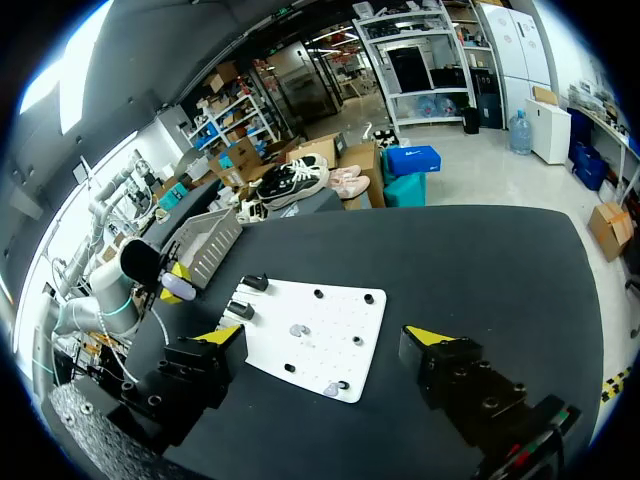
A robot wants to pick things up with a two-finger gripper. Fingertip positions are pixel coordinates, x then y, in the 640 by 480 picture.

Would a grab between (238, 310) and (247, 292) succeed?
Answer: No

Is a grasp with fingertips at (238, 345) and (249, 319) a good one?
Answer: No

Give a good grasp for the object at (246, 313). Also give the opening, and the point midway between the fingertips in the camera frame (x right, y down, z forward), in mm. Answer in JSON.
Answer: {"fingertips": [[237, 324], [249, 300]], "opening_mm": 51, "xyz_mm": [-147, 112, 353]}

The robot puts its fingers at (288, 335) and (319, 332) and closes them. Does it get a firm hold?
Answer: Yes

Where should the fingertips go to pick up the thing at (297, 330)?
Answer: [[291, 336], [315, 331]]

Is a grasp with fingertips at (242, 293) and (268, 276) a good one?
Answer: Yes

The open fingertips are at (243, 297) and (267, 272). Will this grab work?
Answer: Yes

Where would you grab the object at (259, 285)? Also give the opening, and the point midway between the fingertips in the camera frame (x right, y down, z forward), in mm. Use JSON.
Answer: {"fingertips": [[244, 287], [274, 286]], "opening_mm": 78, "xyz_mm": [-124, 68, 380]}

